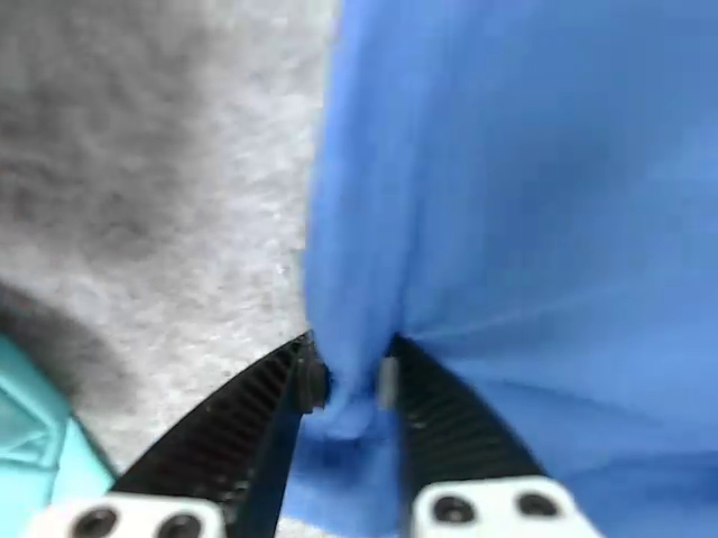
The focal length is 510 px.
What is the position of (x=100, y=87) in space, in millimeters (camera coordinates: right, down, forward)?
(-36, -26, 75)

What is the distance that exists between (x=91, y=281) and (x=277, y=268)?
0.036m

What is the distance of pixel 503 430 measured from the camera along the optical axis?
0.089 metres

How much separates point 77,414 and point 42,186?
0.063 metres

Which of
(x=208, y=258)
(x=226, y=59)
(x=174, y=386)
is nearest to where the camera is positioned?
(x=226, y=59)

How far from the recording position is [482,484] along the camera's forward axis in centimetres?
7.7

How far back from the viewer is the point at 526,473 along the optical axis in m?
0.080

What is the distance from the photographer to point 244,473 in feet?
0.272

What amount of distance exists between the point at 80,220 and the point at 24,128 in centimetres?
1.7

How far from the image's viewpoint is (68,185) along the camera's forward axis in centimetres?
8.5

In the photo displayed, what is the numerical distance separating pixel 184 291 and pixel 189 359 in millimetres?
19

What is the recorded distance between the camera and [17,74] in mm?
75

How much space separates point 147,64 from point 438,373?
0.252 ft

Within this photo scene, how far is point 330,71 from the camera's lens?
7.2cm

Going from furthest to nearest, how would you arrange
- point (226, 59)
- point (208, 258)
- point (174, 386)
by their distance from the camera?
1. point (174, 386)
2. point (208, 258)
3. point (226, 59)

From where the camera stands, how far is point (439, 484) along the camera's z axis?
0.080m

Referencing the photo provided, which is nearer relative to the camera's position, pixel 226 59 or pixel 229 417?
pixel 226 59

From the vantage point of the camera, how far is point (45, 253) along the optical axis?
9.4 centimetres

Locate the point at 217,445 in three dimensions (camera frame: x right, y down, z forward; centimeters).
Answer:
(-2.2, 3.1, 8.9)

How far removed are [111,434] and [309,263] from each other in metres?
0.075

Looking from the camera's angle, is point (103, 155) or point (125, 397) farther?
point (125, 397)

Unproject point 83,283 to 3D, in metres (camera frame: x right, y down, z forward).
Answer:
(-0.050, 0.004, 0.098)

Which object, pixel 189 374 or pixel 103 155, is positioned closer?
pixel 103 155
